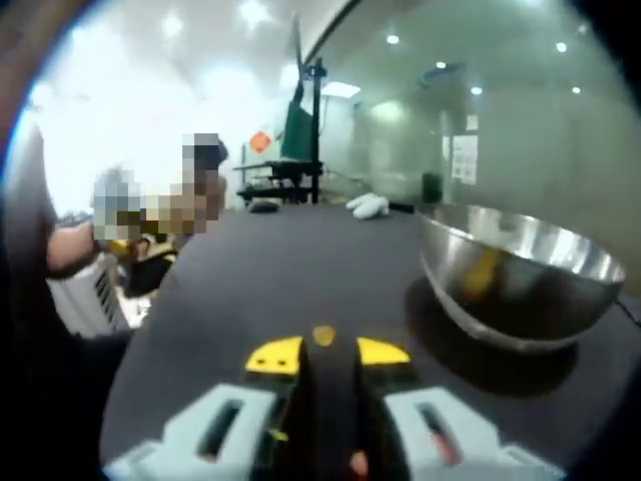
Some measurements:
> which one closer to camera, the spot at x=166, y=345 or the spot at x=242, y=225?
The nearer one is the spot at x=166, y=345.
> I'm trying to tell which is farther from the camera, the small orange QQ candy near x=323, y=337 or the spot at x=473, y=328.
The small orange QQ candy near x=323, y=337 is deeper.
> Can you tell me whether the spot at x=209, y=123 or the spot at x=389, y=237 is closer to the camera?
The spot at x=389, y=237 is closer to the camera.
> The spot at x=251, y=94 and the spot at x=289, y=121: which one is nearer to the camera?
I'd say the spot at x=289, y=121.
